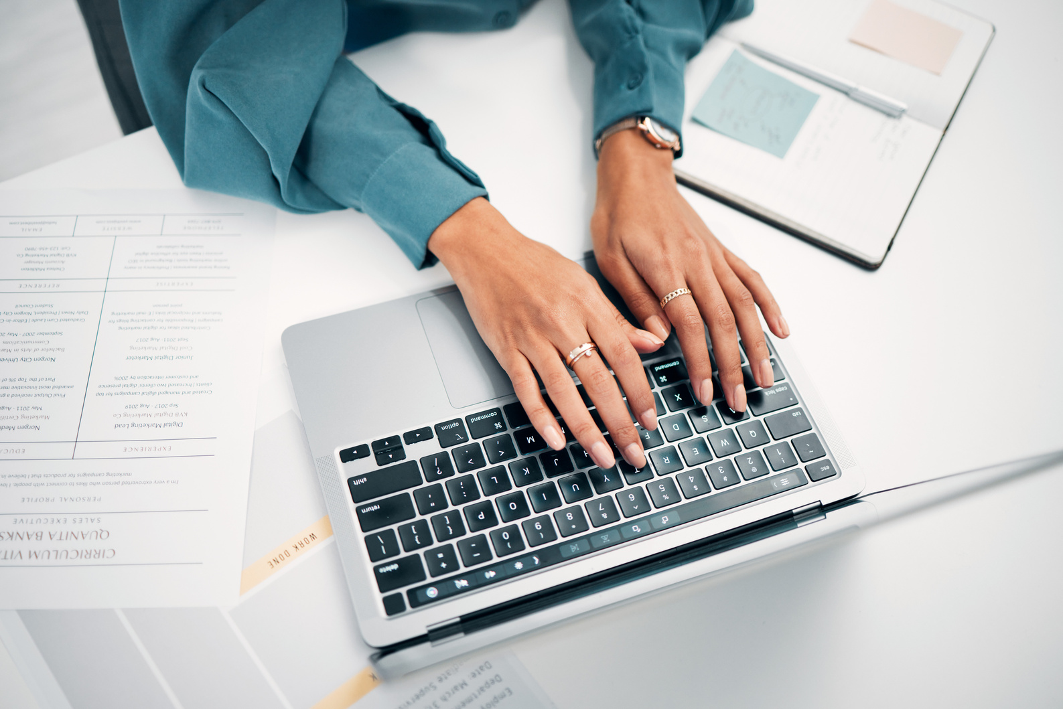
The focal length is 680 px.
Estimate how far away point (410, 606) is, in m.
0.36
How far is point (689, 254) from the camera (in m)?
0.45
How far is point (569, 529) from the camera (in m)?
0.38
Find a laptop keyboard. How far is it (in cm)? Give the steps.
Pixel: (560, 495)
Edges: (360, 528), (816, 430)
Span in pixels = sqrt((816 - 360)^2 + (528 - 430)^2) = 466 px
Real span ≈ 26.3 cm
Depth = focal length * real span / span in pixels = 680 * 26.3 / 466 = 38.4 cm
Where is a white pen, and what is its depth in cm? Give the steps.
Pixel: (834, 82)
Edges: (742, 43), (903, 112)
Span in pixels = sqrt((903 - 742)^2 + (112 - 43)^2) = 175 px
Real span ≈ 13.4 cm
Depth = focal length * real span / span in pixels = 680 * 13.4 / 175 = 52.1 cm
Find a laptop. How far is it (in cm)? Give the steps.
Pixel: (524, 501)
Edges: (316, 466), (865, 513)
Span in pixels = sqrt((865 - 316)^2 + (513 - 466)^2) = 551 px
Real span ≈ 31.3 cm
Depth = focal length * real span / span in pixels = 680 * 31.3 / 551 = 38.6 cm
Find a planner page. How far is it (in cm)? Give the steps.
Pixel: (800, 150)
Edges: (688, 92), (909, 203)
Span in pixels = sqrt((909 - 688)^2 + (203 - 92)^2) = 247 px
Real span ≈ 18.3 cm
Depth = focal length * real span / span in pixels = 680 * 18.3 / 247 = 50.4 cm
